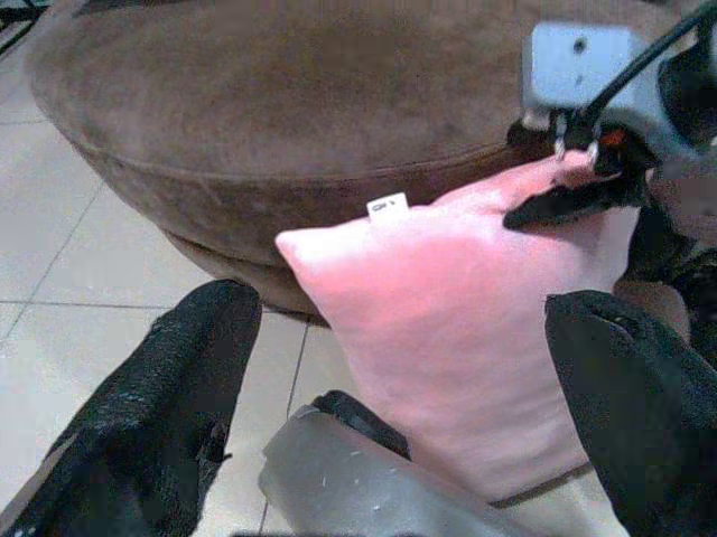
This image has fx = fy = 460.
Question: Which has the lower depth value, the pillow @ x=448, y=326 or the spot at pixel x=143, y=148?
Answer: The pillow @ x=448, y=326.

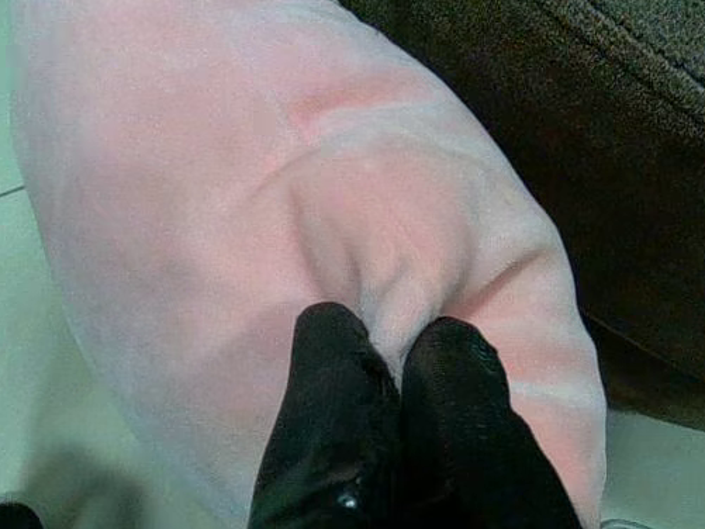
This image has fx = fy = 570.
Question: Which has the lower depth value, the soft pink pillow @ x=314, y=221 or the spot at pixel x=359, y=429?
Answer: The spot at pixel x=359, y=429.

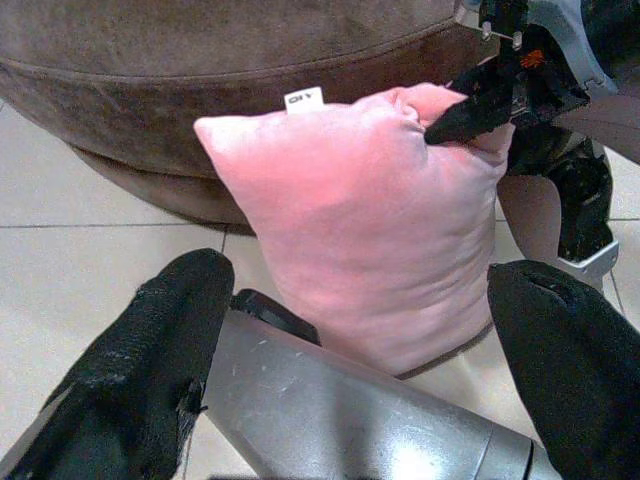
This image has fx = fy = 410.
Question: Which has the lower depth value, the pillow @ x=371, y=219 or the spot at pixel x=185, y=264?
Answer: The spot at pixel x=185, y=264.

